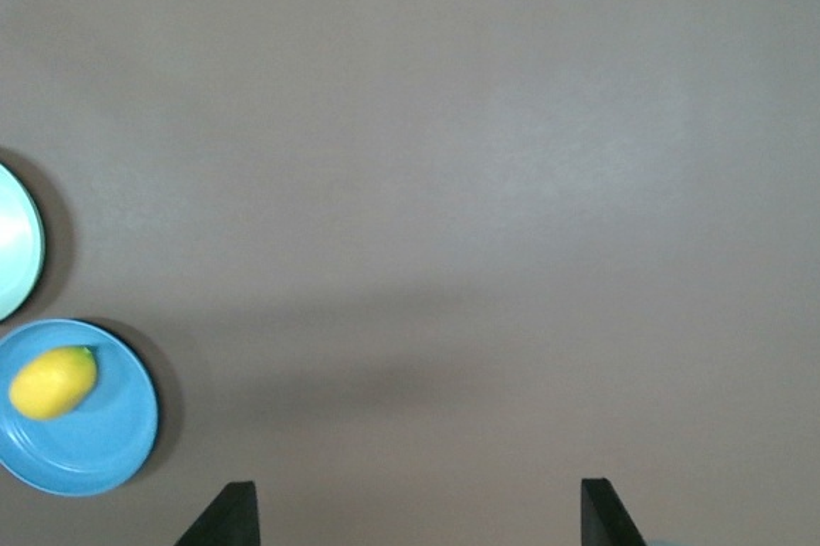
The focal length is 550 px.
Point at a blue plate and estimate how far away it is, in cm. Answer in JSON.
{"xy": [107, 447], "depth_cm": 61.1}
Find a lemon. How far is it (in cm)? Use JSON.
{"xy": [53, 380], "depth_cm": 56.4}
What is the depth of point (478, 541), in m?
0.613
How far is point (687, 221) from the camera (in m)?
0.558
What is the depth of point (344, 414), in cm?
60.1
